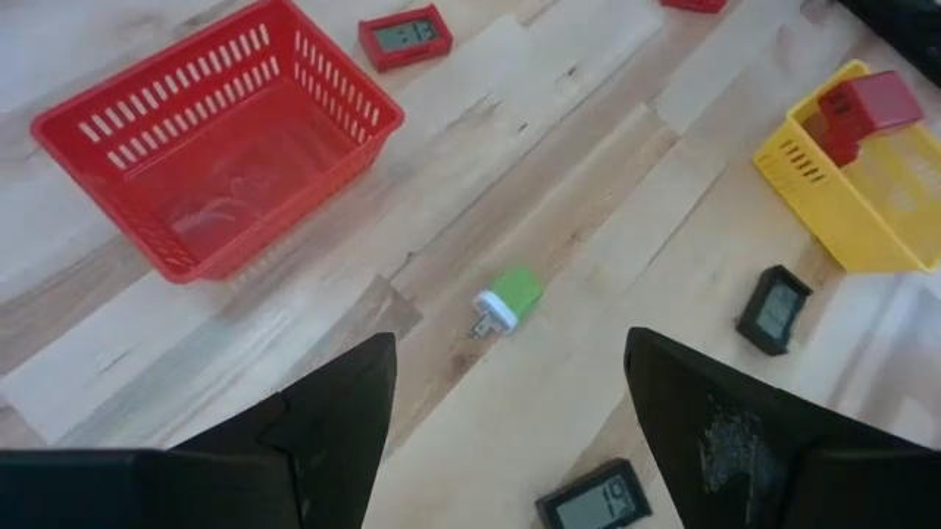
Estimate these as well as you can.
distance, fingertips to the yellow bin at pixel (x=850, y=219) - 0.38 meters
the red basket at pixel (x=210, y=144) left-right relation to gripper - left
the red basket camera range - 0.30 meters
gripper-frame vertical shift to the red basket - up by 0.03 meters
